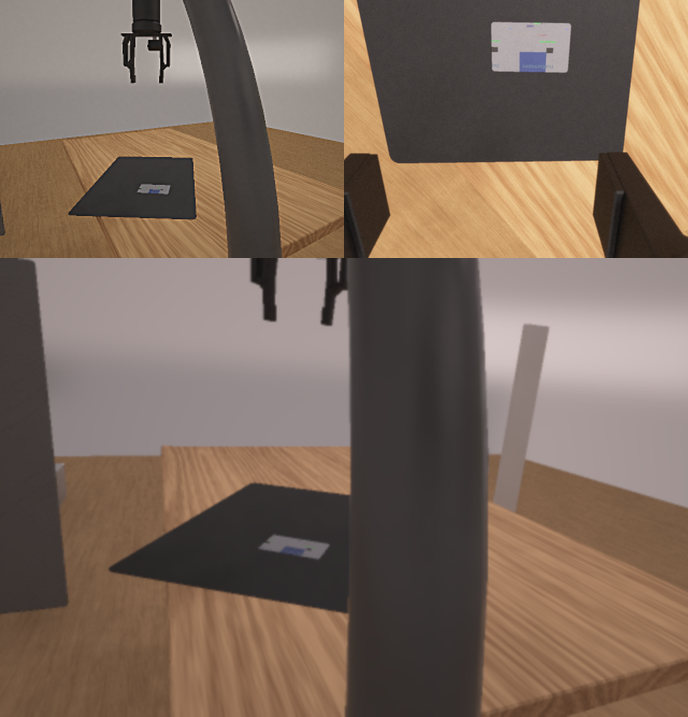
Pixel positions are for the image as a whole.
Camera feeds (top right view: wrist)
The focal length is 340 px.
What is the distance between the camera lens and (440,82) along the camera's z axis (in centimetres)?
40.2

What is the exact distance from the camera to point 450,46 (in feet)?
1.259

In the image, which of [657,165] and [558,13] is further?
[657,165]

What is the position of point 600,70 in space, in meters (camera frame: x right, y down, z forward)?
(0.096, -0.066, 0.390)

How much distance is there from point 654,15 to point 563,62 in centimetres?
10.6

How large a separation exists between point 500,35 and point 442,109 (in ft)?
0.375

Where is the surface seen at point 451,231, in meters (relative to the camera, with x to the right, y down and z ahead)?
(-0.292, 0.465, 1.566)

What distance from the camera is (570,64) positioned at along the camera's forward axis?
38.8 cm

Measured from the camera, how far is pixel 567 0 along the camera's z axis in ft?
1.182

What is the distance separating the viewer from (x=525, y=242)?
1.641ft

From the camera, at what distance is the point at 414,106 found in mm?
415

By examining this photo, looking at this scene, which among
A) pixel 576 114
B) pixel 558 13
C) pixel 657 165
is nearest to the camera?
pixel 558 13

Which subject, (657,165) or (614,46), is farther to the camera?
(657,165)

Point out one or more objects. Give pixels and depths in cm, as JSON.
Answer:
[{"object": "card", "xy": [531, 47], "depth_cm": 38.1}]

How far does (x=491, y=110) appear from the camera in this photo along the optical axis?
1.359 ft

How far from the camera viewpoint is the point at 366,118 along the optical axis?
1342mm

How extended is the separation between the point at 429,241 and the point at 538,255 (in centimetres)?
121.4
